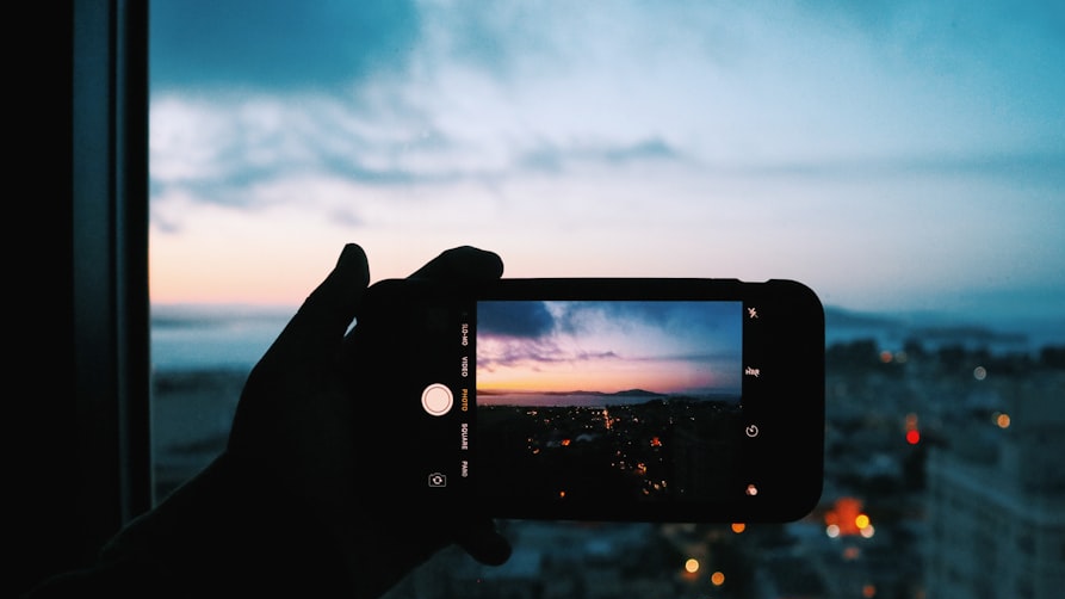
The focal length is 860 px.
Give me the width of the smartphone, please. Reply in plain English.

Roughly 7.1 cm.

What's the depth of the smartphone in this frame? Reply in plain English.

Estimated at 25.7 cm.

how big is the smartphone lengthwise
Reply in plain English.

I'd say 13.5 cm.

